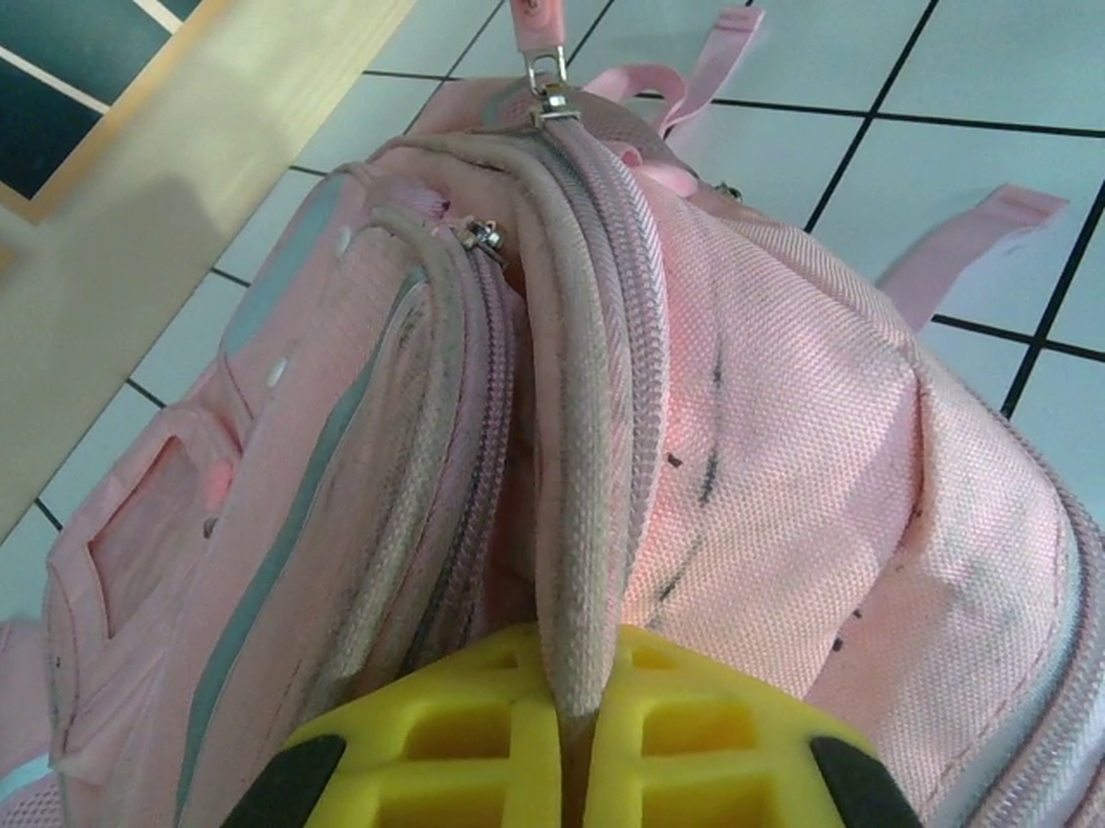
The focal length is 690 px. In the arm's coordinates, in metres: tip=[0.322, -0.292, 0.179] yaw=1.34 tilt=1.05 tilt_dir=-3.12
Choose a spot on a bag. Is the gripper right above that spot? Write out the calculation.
Bag: pixel (599, 404)
Spot straight below the gripper: (753, 757)
Offset right in the image ≈ 0.018 m, after correcting for the viewing angle (in raw pixels, the point is left of the landing spot)
Offset up in the image ≈ 0.022 m
Image right, in the arm's axes = (cos(yaw), sin(yaw)) = (cos(1.34), sin(1.34)) = (0.229, 0.973)
Image up, in the arm's axes = (-sin(yaw), cos(yaw)) = (-0.973, 0.229)
Move = offset right · image right + offset up · image up = 0.018 · (0.229, 0.973) + 0.022 · (-0.973, 0.229) = (-0.017, 0.023) m
Goal = tip + move = (0.322, -0.292) + (-0.017, 0.023) = (0.305, -0.269) m
Length of the move = √((-0.017)² + 0.023²) = 0.029 m
Lined up (within 0.02 m)? 0.029 ≥ 0.02, so no
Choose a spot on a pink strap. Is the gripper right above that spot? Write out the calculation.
Pink strap: pixel (1014, 211)
Spot straight below the gripper: (753, 757)
Offset right in the image ≈ 0.133 m
Offset up in the image ≈ 0.194 m
Image right, in the arm's axes = (cos(yaw), sin(yaw)) = (cos(1.34), sin(1.34)) = (0.229, 0.973)
Image up, in the arm's axes = (-sin(yaw), cos(yaw)) = (-0.973, 0.229)
Move = offset right · image right + offset up · image up = 0.133 · (0.229, 0.973) + 0.194 · (-0.973, 0.229) = (-0.158, 0.174) m
Goal = tip + move = (0.322, -0.292) + (-0.158, 0.174) = (0.164, -0.118) m
Length of the move = √((-0.158)² + 0.174²) = 0.235 m
Lined up (within 0.02 m)? 0.235 ≥ 0.02, so no
